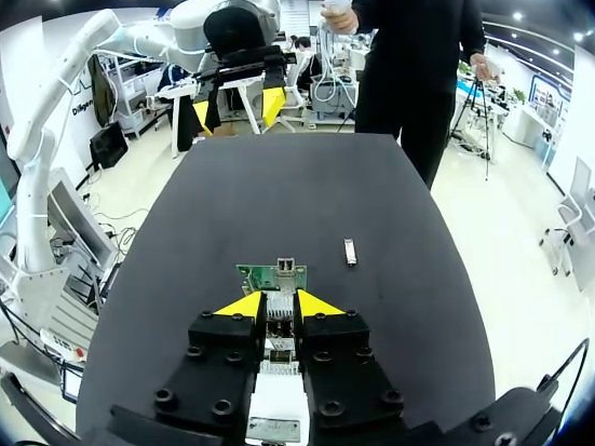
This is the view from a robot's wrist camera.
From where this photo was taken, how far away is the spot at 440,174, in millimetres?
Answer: 1847 millimetres
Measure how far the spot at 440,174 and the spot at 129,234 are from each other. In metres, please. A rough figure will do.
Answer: 2.79 metres
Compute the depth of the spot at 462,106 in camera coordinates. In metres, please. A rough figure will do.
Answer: 1.66 metres
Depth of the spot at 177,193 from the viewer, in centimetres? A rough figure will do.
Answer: 51 centimetres
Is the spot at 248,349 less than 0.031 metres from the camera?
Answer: no
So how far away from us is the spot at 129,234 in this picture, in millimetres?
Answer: 1454 millimetres
